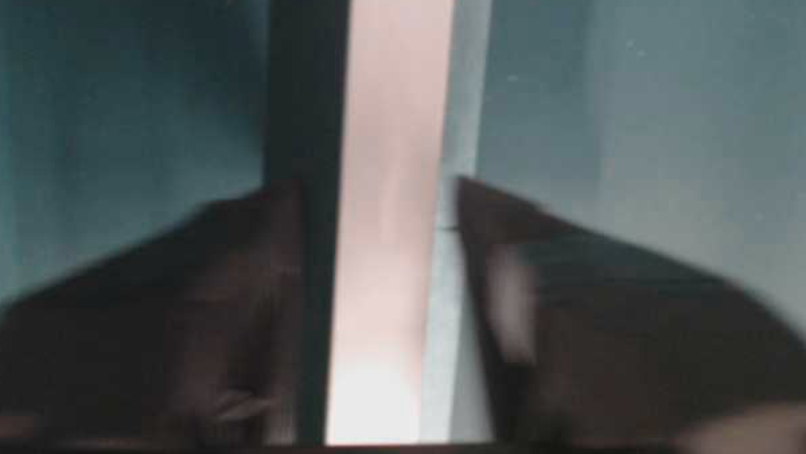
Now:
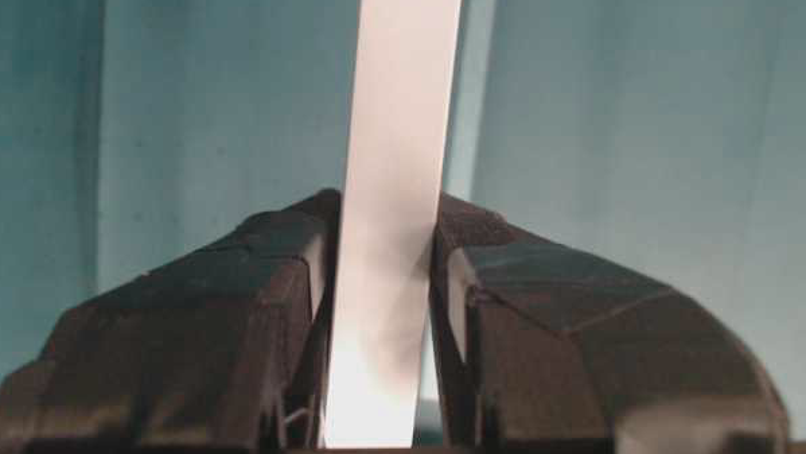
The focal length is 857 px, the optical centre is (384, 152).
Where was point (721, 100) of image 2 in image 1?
out of view
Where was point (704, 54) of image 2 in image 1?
out of view
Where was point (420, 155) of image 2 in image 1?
moved
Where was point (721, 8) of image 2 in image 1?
out of view
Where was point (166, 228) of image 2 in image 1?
out of view
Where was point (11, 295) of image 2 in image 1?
out of view
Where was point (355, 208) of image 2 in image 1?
moved
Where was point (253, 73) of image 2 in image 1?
out of view
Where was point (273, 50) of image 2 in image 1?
out of view
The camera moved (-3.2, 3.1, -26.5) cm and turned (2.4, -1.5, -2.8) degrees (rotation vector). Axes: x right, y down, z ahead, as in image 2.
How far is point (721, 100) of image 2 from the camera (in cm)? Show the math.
In image 1: out of view, so can't triangulate
Depth ≈ 42.0 cm
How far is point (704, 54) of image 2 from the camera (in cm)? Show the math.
In image 1: out of view, so can't triangulate
Depth ≈ 41.6 cm
